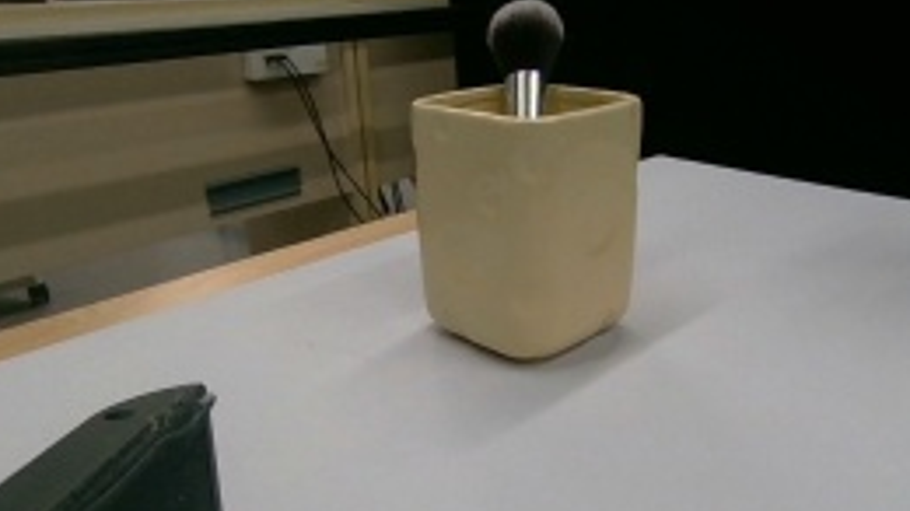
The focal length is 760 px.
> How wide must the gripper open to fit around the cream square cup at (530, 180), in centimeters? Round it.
10
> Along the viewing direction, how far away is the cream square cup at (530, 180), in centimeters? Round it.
30
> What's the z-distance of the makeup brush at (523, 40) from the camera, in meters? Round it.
0.35
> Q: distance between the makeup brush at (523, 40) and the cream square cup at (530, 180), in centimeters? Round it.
10
